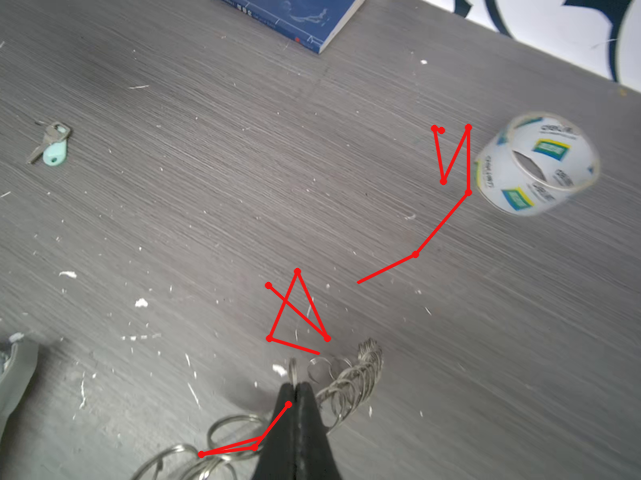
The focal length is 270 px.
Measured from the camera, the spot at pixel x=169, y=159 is 27.8 cm away.
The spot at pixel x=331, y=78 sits 34.1 cm from the camera.
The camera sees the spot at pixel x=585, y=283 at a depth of 29.2 cm.
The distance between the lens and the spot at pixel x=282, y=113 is 31.4 cm.
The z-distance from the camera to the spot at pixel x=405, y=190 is 30.1 cm.
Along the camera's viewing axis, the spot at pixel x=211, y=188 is 27.3 cm out.
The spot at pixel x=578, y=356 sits 26.8 cm from the camera.
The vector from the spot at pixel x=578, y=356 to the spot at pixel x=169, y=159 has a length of 43.7 cm.
